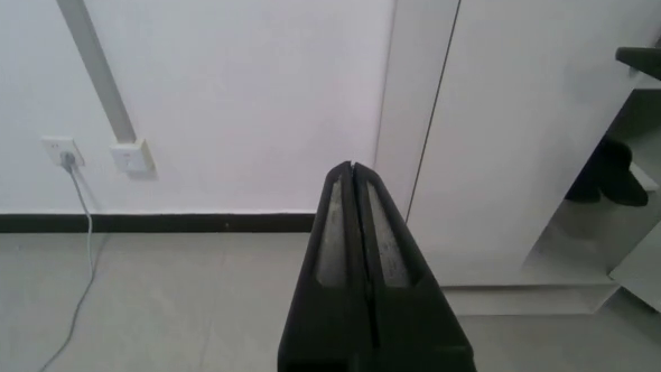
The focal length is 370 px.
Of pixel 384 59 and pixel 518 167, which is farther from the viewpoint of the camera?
pixel 384 59

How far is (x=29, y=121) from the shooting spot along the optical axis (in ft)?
2.005

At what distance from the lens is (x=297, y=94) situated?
61.1 cm

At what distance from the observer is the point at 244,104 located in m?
0.617

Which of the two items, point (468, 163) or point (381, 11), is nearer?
point (468, 163)

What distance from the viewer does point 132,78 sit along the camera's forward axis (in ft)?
1.897

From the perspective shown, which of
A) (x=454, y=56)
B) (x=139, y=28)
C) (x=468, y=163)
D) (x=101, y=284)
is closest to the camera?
(x=454, y=56)

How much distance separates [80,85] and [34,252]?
40.1cm

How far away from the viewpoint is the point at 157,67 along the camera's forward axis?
571mm

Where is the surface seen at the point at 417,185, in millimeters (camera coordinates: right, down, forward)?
(107, 0, 455)

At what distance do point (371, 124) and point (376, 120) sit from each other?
13 millimetres

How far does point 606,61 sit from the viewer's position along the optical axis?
36.7cm

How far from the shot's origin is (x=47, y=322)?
637mm

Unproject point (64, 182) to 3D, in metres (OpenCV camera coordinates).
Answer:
(-0.520, -0.008, 0.690)

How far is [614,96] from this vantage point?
394mm

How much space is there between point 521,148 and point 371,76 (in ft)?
0.876

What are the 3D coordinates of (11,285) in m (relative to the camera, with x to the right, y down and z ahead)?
(-0.624, 0.194, 0.684)

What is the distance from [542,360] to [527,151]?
433 millimetres

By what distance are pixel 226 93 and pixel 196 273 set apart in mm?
363

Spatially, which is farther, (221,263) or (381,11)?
(221,263)

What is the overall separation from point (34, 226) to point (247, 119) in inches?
21.20

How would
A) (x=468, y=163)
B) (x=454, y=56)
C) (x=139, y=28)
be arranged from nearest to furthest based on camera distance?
(x=454, y=56) < (x=468, y=163) < (x=139, y=28)

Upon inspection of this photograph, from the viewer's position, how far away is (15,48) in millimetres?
540
